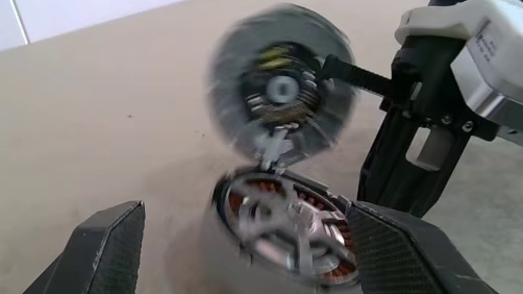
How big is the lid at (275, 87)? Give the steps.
Real span ≈ 7.5 cm
Edge pixels: (212, 115), (351, 56)
Span in pixels = √((351 − 212)² + (115 − 56)²) = 151 px
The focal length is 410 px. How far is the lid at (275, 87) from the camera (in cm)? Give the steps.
Depth = focal length × real span ÷ span in pixels = 410 × 7.5 ÷ 151 = 20.4 cm
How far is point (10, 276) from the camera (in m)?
0.229
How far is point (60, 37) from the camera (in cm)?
57.1
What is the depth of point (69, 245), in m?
0.075
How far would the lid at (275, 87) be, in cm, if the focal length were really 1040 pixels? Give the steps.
Depth = focal length × real span ÷ span in pixels = 1040 × 7.5 ÷ 151 = 51.7 cm
